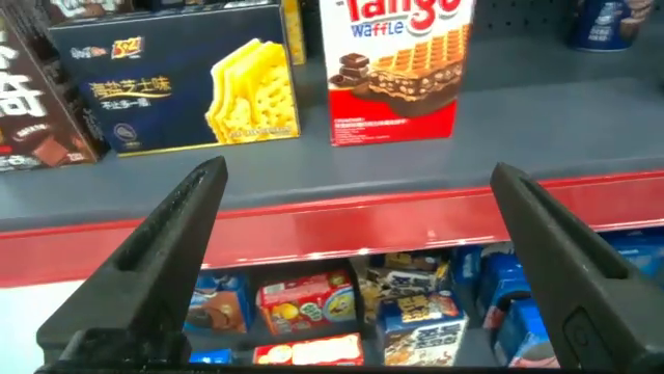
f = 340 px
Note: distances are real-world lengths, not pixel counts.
dist the spot at pixel column 76, row 240 to the spot at pixel column 230, row 28? Roughly is fine. Spell it out.
=> nineteen centimetres
What's the camera's distance to the spot at pixel column 76, row 240? Roughly is fine. Spell it out.
=> twenty-four centimetres
What is the depth value of the spot at pixel column 230, row 28? Roughly is fine. Spell it out.
=> twenty-three centimetres
Which is the closer of the two, the spot at pixel column 527, row 125 or the spot at pixel column 359, row 199?
=> the spot at pixel column 359, row 199
Which sits in front relative to the camera, the spot at pixel column 394, row 39 or the spot at pixel column 358, row 163?
=> the spot at pixel column 394, row 39
